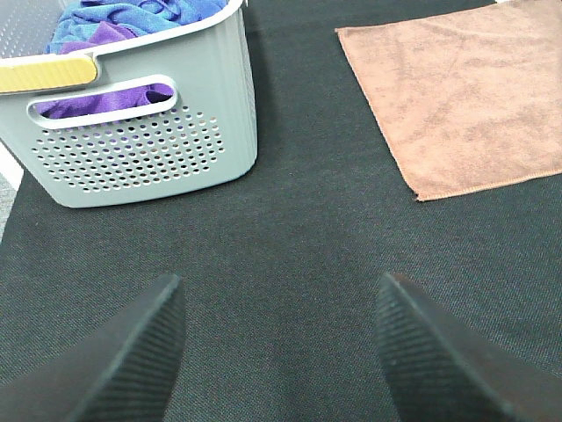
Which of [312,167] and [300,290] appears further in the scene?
[312,167]

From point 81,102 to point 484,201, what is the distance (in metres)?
0.418

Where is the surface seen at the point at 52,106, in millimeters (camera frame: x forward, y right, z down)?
(422, -219, -82)

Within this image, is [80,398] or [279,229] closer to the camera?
[80,398]

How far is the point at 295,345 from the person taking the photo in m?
0.361

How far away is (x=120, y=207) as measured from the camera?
0.473 metres

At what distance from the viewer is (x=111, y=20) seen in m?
0.535

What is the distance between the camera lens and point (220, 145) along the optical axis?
1.413ft

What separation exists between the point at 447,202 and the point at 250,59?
350mm

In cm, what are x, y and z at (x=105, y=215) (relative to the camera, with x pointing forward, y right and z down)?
(46.8, -18.6, 2.6)

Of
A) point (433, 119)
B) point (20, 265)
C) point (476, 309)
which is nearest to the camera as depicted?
point (476, 309)

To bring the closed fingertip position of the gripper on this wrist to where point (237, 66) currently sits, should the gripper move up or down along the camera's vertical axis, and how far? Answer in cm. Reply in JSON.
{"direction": "up", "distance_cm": 14.2}

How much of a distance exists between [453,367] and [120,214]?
1.442 ft

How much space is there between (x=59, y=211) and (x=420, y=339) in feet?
1.546

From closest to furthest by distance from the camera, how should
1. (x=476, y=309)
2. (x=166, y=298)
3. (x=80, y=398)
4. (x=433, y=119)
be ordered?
(x=80, y=398)
(x=166, y=298)
(x=476, y=309)
(x=433, y=119)

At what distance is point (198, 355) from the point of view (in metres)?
0.362

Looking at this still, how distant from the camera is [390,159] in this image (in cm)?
48.3

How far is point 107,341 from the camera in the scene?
0.083 metres

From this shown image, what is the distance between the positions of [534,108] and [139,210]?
466mm

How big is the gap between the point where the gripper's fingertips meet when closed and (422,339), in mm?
43

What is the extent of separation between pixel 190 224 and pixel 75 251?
0.116 meters

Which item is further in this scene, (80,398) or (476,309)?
(476,309)

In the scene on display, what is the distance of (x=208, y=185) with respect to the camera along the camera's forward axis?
1.541ft

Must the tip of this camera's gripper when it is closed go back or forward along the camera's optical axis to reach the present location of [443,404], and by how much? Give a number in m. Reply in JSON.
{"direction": "back", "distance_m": 0.041}

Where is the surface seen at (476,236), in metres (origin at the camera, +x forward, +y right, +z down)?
(0.412, 0.186, 0.042)

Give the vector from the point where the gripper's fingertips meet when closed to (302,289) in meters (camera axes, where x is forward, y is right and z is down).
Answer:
(0.271, 0.021, 0.057)

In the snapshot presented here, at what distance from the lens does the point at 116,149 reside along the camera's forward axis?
407 mm
